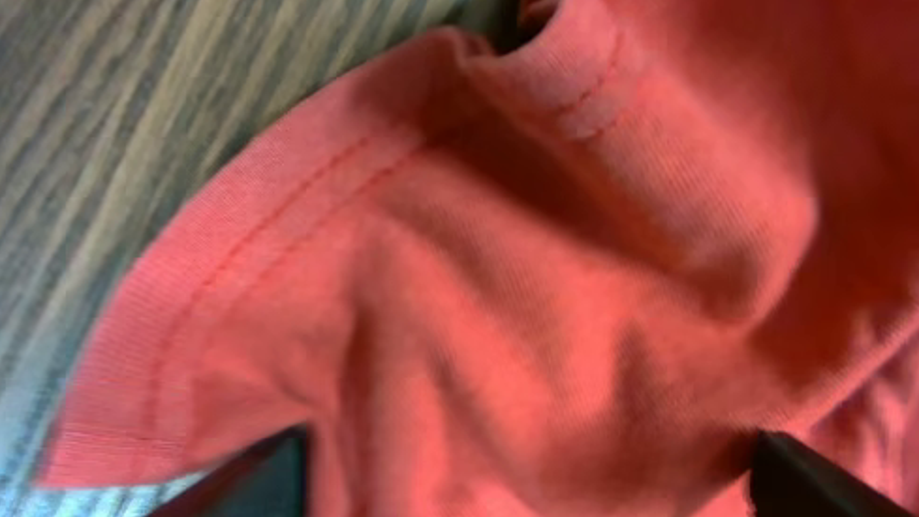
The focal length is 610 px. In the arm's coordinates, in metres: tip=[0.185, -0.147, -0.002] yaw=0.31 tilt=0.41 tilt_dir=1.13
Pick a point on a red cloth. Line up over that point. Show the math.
Red cloth: at (694, 226)
Going straight down, the gripper lands at: (534, 447)
Offset right in the image ≈ 0.023 m
Offset up in the image ≈ 0.036 m
Image right, in the arm's axes = (cos(yaw), sin(yaw)) = (cos(0.31), sin(0.31)) = (0.952, 0.305)
Image up, in the arm's axes = (-sin(yaw), cos(yaw)) = (-0.305, 0.952)
Move = offset right · image right + offset up · image up = 0.023 · (0.952, 0.305) + 0.036 · (-0.305, 0.952) = (0.011, 0.041) m
New position = tip + move = (0.185, -0.147) + (0.011, 0.041) = (0.196, -0.106) m
Distance to move = √(0.011² + 0.041²) = 0.042 m
Already lined up (within 0.02 m)? 0.042 ≥ 0.02, so no
